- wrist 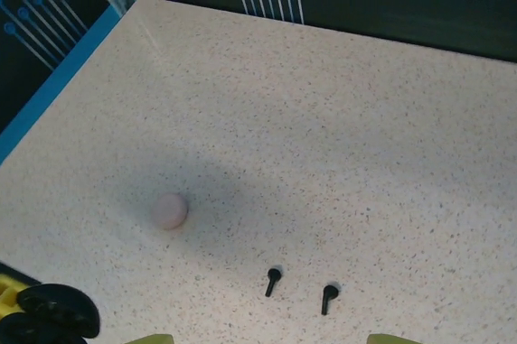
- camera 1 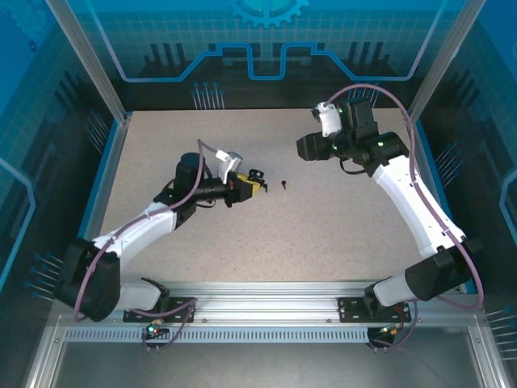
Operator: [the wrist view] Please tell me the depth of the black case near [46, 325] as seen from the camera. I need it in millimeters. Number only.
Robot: 191
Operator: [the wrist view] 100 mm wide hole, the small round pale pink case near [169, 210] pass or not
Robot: Yes.
